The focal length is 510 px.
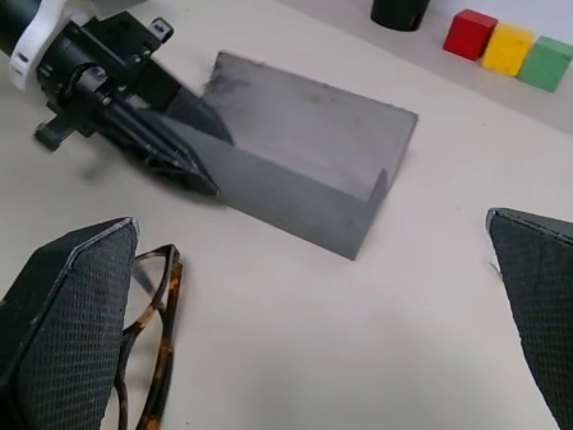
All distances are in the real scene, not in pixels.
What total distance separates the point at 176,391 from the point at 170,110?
0.549 ft

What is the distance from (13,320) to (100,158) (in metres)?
0.244

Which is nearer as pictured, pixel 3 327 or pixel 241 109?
pixel 3 327

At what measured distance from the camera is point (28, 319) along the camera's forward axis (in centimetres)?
6.2

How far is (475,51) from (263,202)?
15.09 inches

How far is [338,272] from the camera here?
258 mm

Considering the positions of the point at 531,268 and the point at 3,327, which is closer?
the point at 3,327

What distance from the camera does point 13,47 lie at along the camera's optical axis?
9.96 inches

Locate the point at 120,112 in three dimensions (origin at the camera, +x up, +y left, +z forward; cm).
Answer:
(5.3, 8.6, 25.6)

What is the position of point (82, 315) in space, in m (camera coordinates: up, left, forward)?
(-0.015, 0.030, 0.073)

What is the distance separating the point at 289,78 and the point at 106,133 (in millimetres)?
134

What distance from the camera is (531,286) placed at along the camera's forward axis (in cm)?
8.8

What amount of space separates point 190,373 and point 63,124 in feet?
0.474

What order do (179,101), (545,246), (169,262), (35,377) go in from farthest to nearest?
1. (179,101)
2. (169,262)
3. (545,246)
4. (35,377)

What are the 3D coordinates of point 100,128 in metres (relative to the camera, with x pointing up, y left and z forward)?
(0.046, 0.098, 0.259)

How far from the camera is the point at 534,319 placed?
0.087 meters

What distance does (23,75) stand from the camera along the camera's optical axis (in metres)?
0.243

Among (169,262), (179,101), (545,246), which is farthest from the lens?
(179,101)

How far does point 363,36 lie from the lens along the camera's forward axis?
536 mm

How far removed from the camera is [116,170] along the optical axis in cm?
28.5

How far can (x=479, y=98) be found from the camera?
46.3 cm

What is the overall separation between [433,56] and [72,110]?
15.77 inches

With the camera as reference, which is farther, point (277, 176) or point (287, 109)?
point (287, 109)
